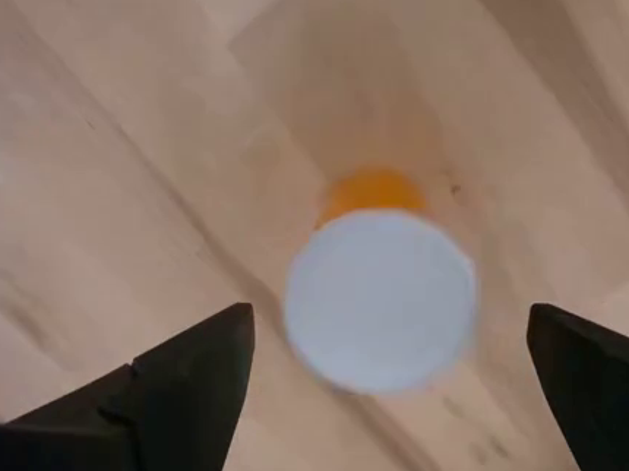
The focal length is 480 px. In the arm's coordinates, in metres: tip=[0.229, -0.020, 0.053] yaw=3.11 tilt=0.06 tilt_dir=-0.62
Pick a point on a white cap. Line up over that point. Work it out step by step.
White cap: at (379, 302)
Spot straight below the gripper: (398, 320)
Offset right in the image ≈ -0.004 m
Offset up in the image ≈ 0.006 m
Image right, in the arm's axes = (cos(yaw), sin(yaw)) = (cos(3.11), sin(3.11)) = (-1.000, 0.032)
Image up, in the arm's axes = (-sin(yaw), cos(yaw)) = (-0.032, -1.000)
Move = offset right · image right + offset up · image up = -0.004 · (-1.000, 0.032) + 0.006 · (-0.032, -1.000) = (0.004, -0.006) m
Goal = tip + move = (0.229, -0.020) + (0.004, -0.006) = (0.233, -0.026) m
Distance to move = √(0.004² + (-0.006)²) = 0.007 m
Lined up before the move (within 0.02 m)? 0.007 < 0.02, so yes
